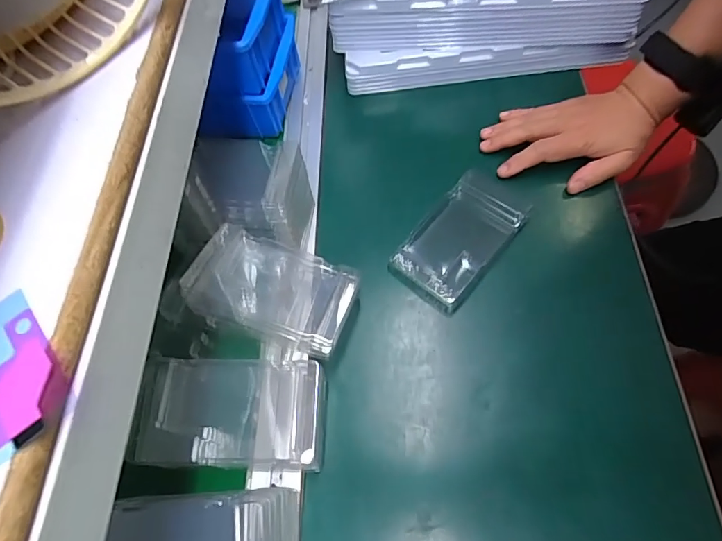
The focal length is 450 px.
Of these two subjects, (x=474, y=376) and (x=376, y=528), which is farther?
(x=474, y=376)

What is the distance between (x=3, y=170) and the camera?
0.687ft

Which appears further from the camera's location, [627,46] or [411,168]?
[411,168]

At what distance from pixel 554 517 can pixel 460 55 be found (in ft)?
1.49

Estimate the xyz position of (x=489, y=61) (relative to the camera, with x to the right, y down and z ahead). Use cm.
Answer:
(14.3, -23.4, 50.2)

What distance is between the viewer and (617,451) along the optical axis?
1.080ft

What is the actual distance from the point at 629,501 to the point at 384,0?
1.608 ft

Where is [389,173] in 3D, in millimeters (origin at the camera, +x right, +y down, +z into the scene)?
(51, -172, 792)

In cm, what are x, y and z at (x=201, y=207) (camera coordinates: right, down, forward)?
(-13.9, -5.5, 39.2)

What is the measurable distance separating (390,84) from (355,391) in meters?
0.36

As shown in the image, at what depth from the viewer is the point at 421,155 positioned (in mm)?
770

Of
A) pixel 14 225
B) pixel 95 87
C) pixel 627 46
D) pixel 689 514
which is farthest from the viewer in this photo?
pixel 627 46

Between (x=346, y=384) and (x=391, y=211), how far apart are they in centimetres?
52.6

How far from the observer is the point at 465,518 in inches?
12.69

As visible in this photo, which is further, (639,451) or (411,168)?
(411,168)

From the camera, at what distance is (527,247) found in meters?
0.42

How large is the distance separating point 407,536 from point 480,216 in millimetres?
285

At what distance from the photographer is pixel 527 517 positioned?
319mm

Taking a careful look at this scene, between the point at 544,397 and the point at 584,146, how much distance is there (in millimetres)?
241

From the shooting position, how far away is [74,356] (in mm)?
172

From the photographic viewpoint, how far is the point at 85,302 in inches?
7.07

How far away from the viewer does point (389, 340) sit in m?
0.38

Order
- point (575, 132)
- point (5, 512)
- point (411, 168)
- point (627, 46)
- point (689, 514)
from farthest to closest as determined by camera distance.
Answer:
point (411, 168), point (627, 46), point (575, 132), point (689, 514), point (5, 512)
